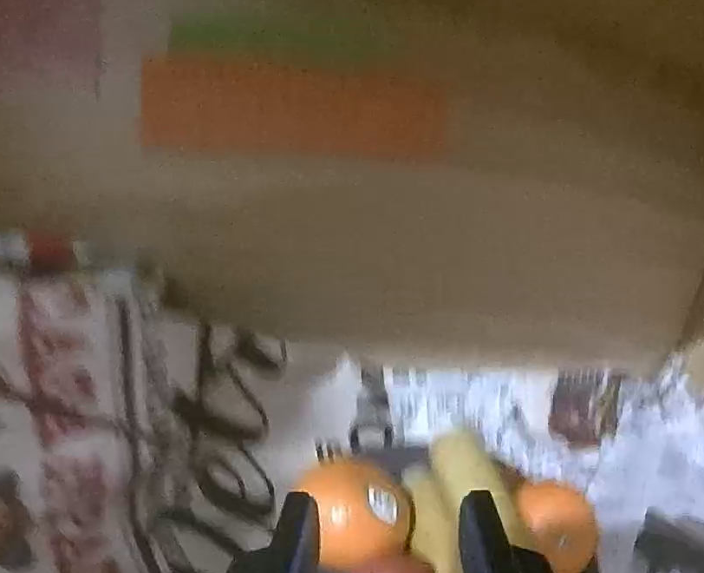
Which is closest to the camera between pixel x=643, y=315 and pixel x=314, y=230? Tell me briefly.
Pixel x=314, y=230 is closer.
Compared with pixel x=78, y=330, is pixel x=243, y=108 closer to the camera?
No.
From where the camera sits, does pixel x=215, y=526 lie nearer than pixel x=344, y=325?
Yes.
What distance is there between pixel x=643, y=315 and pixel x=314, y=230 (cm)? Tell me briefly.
I'd say 33.6 centimetres.
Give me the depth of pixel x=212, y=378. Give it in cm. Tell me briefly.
Its depth is about 29.3 centimetres.
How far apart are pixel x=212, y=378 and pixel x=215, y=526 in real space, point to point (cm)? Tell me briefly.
The distance is about 9.2 centimetres.
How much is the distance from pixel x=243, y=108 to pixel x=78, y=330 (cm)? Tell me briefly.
About 17.6 centimetres, straight-line.
